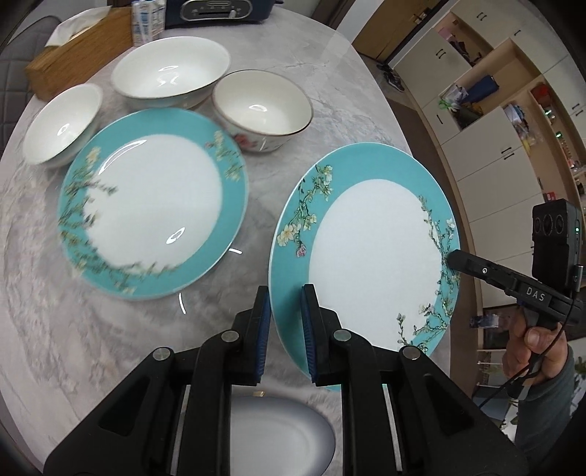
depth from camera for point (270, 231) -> ~243 mm
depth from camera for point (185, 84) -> ~258 mm
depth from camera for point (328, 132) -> ~317 mm
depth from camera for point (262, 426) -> ~172 mm
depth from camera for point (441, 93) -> ~1688 mm
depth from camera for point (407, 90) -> ~2130 mm
